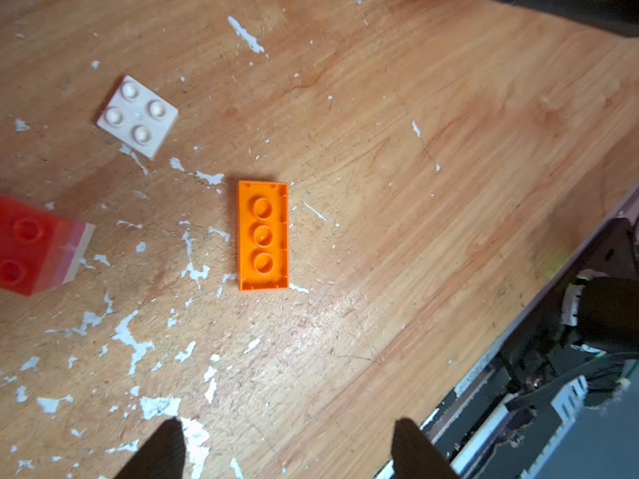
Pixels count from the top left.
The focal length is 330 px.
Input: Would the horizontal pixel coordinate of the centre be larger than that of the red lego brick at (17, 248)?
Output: Yes
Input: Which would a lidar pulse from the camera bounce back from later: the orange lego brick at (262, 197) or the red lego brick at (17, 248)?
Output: The orange lego brick
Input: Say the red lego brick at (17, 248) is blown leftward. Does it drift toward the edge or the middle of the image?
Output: The edge
